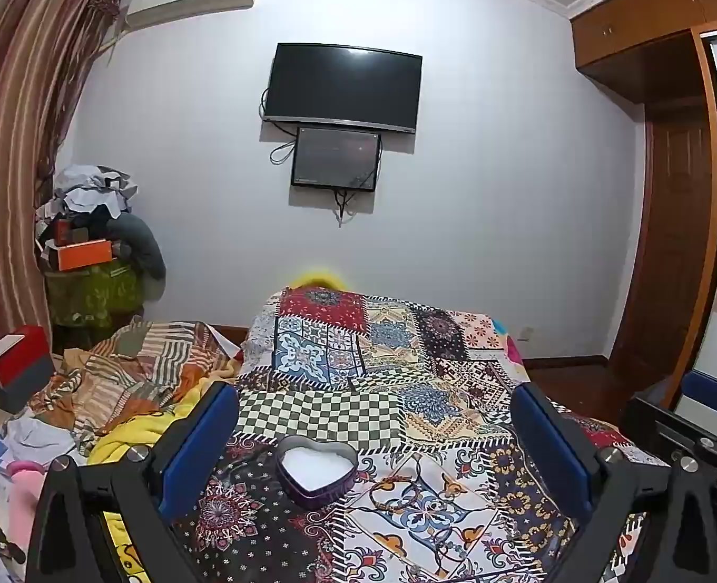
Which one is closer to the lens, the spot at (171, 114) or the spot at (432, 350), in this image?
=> the spot at (432, 350)
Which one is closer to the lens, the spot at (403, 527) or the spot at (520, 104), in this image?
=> the spot at (403, 527)
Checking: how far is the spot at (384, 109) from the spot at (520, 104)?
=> roughly 0.81m
